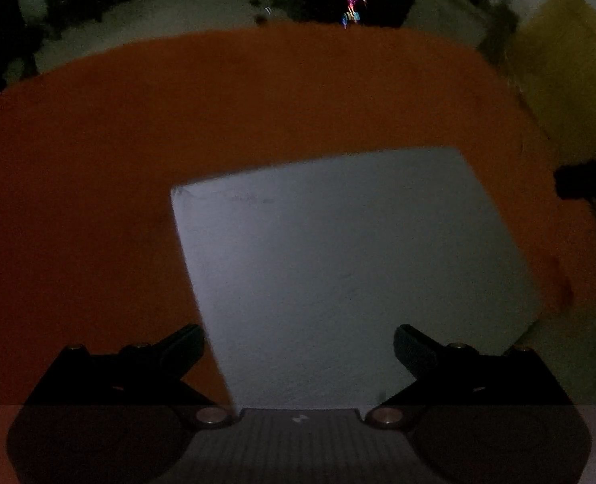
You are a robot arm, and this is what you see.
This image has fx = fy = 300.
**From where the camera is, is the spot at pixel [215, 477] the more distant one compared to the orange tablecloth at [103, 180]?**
Nope.

